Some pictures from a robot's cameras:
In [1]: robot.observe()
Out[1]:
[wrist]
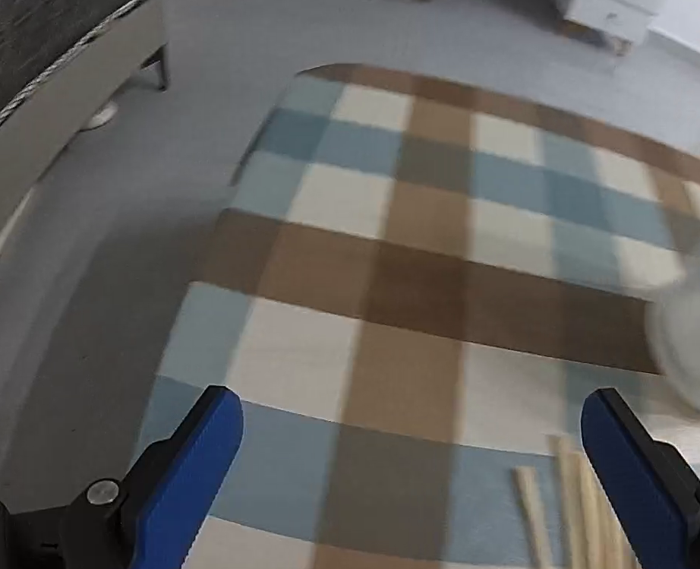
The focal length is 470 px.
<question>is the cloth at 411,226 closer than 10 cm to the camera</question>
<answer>no</answer>
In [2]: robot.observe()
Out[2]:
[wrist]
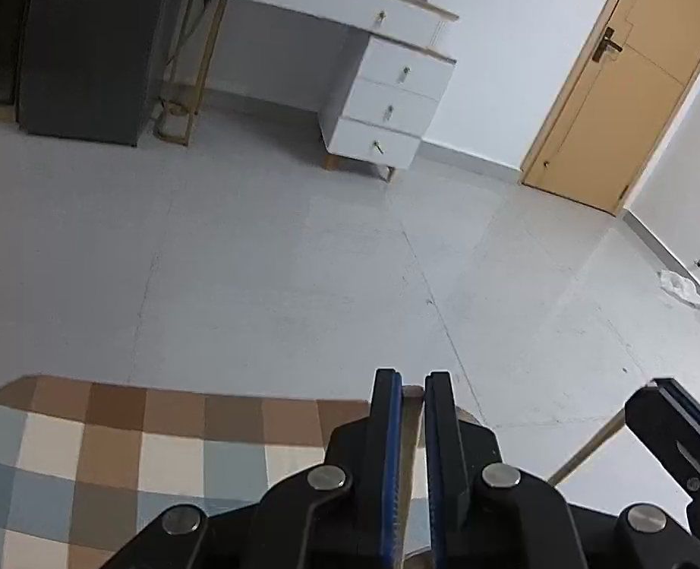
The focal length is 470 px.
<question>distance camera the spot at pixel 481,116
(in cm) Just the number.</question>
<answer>214.6</answer>
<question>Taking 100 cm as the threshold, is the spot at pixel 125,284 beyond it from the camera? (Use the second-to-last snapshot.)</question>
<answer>no</answer>
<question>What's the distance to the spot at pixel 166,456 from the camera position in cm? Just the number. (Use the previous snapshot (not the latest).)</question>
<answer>8.5</answer>
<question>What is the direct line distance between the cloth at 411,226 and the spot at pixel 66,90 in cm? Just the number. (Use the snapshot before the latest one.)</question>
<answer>65.5</answer>
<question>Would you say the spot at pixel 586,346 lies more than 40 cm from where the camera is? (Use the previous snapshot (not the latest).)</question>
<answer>no</answer>
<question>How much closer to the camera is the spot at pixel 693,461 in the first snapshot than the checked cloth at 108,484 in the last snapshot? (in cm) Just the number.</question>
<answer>13.3</answer>
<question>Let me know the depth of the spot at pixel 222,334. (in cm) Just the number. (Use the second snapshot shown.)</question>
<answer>98.8</answer>
